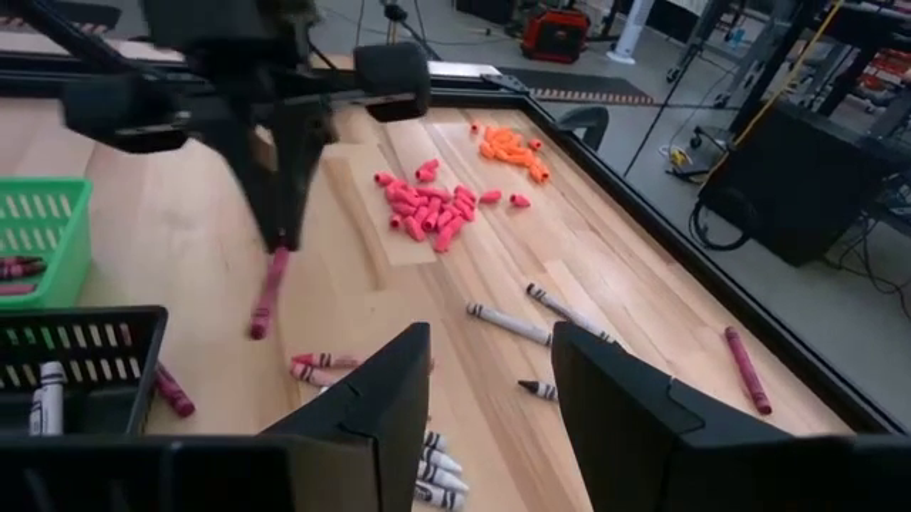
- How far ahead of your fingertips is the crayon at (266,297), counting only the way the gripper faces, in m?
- ~0.202 m
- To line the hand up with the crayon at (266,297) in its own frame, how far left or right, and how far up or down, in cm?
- 14.5 cm left; 8.7 cm down
